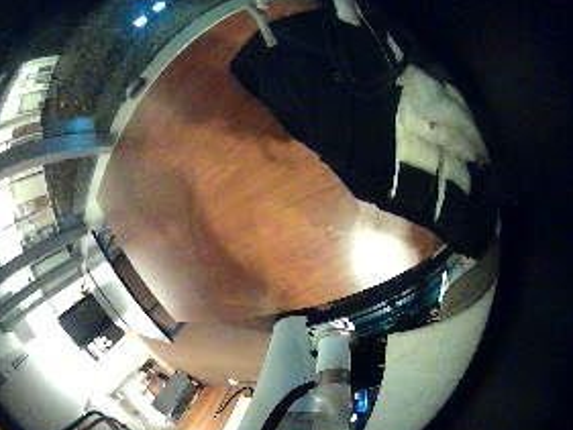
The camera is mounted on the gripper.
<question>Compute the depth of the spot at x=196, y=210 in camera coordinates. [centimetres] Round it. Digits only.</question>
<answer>26</answer>
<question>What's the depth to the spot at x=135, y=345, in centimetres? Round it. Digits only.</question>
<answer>244</answer>
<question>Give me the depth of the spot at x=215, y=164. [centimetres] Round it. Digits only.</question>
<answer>24</answer>
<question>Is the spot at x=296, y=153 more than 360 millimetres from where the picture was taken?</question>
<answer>no</answer>
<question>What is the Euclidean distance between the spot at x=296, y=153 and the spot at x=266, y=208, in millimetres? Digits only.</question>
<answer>99</answer>
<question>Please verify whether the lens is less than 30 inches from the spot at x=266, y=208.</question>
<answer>yes</answer>
